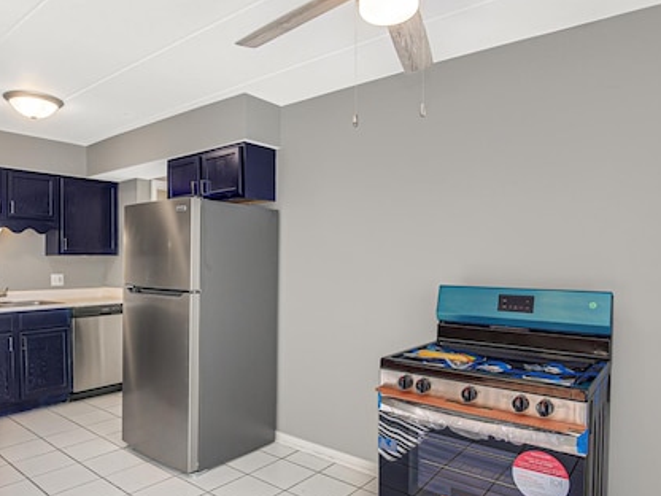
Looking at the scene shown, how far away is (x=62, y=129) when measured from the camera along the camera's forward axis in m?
4.16

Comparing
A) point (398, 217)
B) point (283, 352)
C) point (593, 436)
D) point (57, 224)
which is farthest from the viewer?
point (57, 224)

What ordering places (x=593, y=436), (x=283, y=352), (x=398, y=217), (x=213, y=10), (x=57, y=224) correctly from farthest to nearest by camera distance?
(x=57, y=224) → (x=283, y=352) → (x=398, y=217) → (x=213, y=10) → (x=593, y=436)

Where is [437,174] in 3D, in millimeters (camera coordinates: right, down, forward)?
(585, -405, 2781)

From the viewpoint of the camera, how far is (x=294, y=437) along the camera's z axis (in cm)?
339

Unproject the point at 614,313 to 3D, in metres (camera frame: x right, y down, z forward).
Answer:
(1.25, 0.29, 2.26)

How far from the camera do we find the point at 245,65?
2.80 meters

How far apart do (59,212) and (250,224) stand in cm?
237

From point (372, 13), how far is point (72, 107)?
292 cm

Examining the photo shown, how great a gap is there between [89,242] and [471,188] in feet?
12.3

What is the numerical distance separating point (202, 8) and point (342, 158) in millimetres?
1287

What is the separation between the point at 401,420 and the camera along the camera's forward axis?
200cm

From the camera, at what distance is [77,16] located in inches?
86.8

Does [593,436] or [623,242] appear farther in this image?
[623,242]

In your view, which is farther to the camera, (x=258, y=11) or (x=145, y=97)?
(x=145, y=97)

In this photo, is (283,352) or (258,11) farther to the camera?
(283,352)

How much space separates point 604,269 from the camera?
2296mm

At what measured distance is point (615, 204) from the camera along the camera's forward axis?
228 centimetres

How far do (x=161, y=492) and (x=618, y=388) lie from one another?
2.39 meters

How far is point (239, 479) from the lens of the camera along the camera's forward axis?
9.50 ft

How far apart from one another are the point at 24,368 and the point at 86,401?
2.12ft

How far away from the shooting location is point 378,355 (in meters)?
2.99

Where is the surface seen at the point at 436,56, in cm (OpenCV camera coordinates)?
(55, -101, 269)
